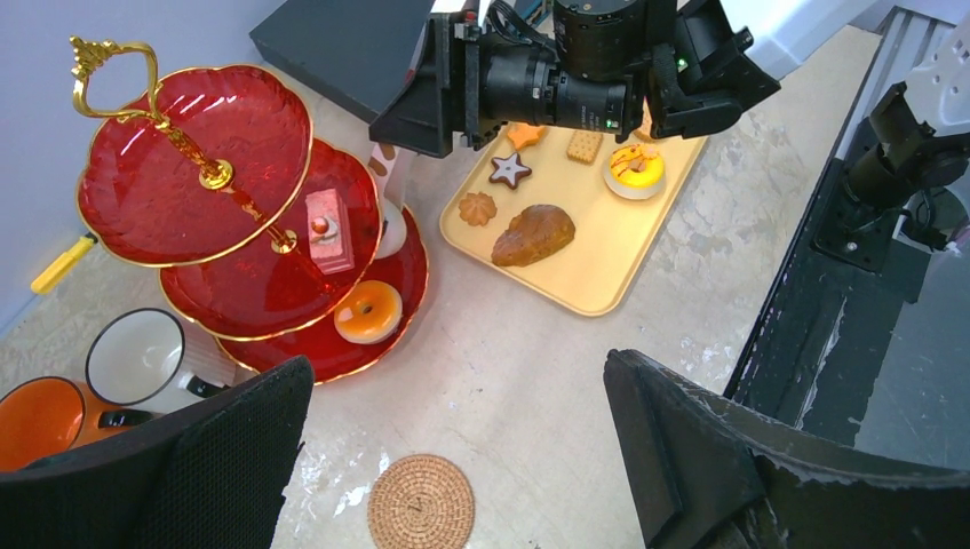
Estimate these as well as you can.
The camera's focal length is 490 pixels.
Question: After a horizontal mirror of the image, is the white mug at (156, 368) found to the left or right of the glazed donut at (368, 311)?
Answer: Right

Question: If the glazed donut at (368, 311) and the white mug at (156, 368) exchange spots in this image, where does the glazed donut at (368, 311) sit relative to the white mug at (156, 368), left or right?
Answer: Left

